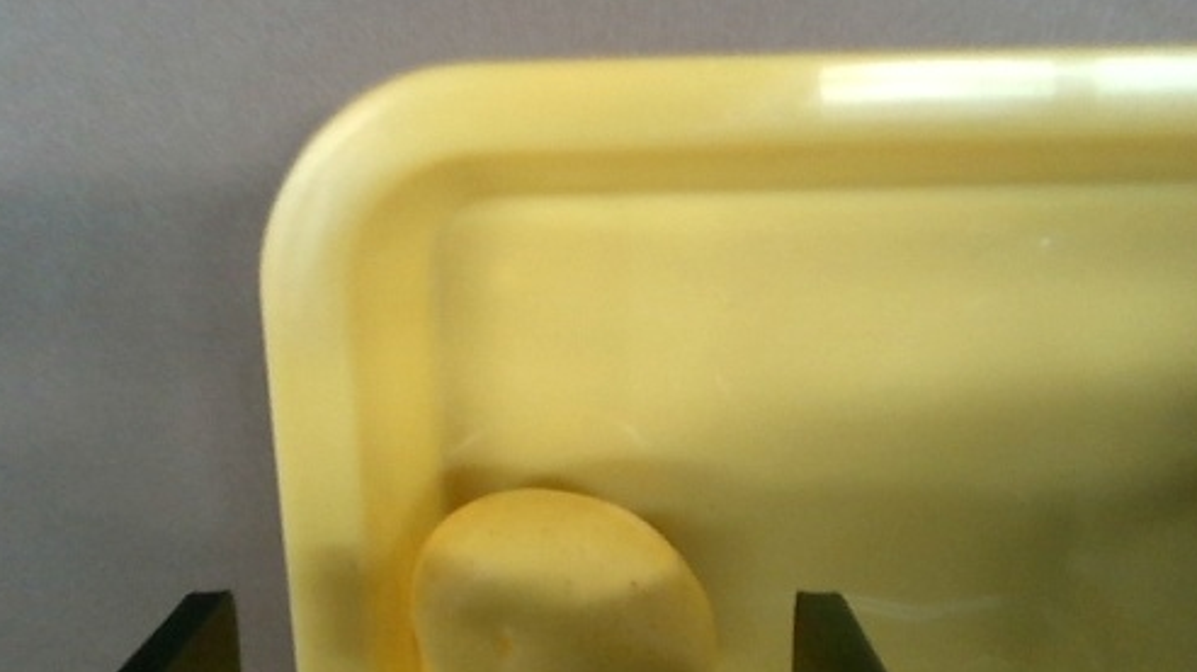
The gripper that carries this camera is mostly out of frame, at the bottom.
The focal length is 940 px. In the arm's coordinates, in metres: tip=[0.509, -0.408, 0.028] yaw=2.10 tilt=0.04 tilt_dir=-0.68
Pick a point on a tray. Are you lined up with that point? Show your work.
Tray: pixel (962, 343)
Spot straight below the gripper: (519, 651)
Error right in the image ≈ 0.086 m
Error up in the image ≈ 0.049 m
Image right, in the arm's axes = (cos(yaw), sin(yaw)) = (cos(2.10), sin(2.10)) = (-0.505, 0.863)
Image up, in the arm's axes = (-sin(yaw), cos(yaw)) = (-0.863, -0.505)
Move = error right × image right + error up × image up = 0.086 × (-0.505, 0.863) + 0.049 × (-0.863, -0.505) = (-0.086, 0.049) m
Goal = tip + move = (0.509, -0.408) + (-0.086, 0.049) = (0.423, -0.359) m
Length of the move = √((-0.086)² + 0.049²) = 0.099 m
Lined up (within 0.02 m)? 0.099 ≥ 0.02, so no
